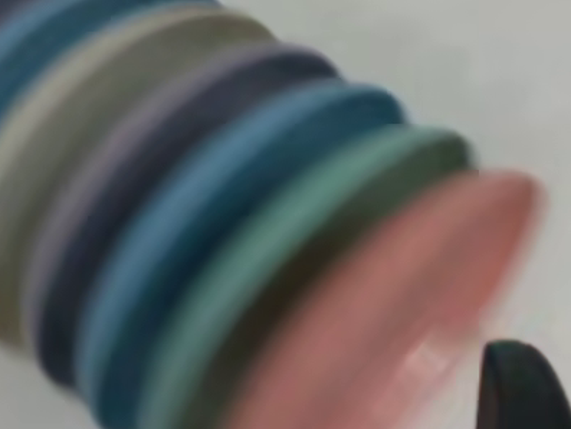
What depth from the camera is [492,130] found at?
512mm

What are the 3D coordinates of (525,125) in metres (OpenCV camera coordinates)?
(0.139, -0.051, 0.508)

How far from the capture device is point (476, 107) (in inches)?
20.41

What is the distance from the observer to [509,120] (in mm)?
511

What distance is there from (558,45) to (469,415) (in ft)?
0.73

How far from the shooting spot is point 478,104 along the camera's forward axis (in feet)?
1.70

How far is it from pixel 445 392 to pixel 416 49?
208 millimetres

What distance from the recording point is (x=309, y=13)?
0.56 m

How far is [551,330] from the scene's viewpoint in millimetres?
471

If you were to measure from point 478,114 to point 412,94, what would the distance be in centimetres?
4.2

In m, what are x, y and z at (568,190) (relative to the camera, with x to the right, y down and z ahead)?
(0.158, -0.013, 0.491)

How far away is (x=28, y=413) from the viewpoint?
0.52m

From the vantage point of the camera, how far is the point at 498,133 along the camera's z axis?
1.675 ft

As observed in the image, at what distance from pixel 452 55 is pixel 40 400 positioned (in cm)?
31.9

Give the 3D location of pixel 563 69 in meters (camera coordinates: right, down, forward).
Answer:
(0.162, -0.085, 0.514)

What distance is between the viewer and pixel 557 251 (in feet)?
1.58
